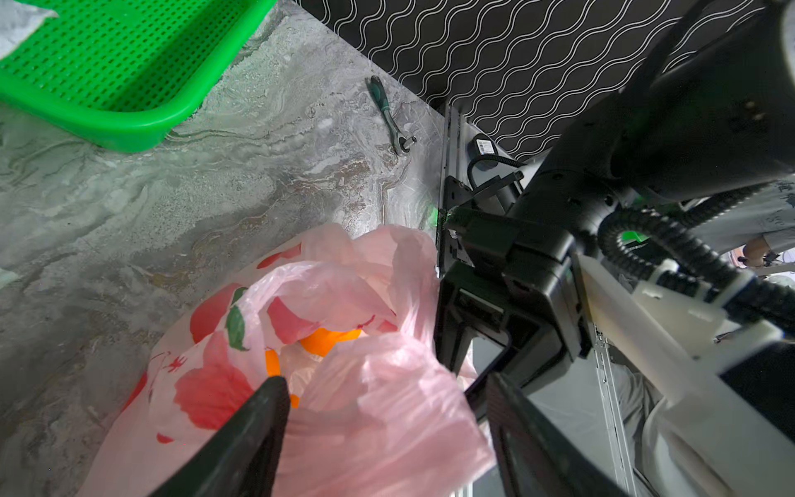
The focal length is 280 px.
If I wanted my jaws lined up with the green perforated basket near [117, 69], how far would I slide sideways?
1. left: 29.5 centimeters
2. right: 29.5 centimeters
1. left: 29.5 centimeters
Question for the scene: gripper goes 13 centimeters ahead in its facing direction — is the green perforated basket still beyond it?
1. No
2. Yes
2. Yes
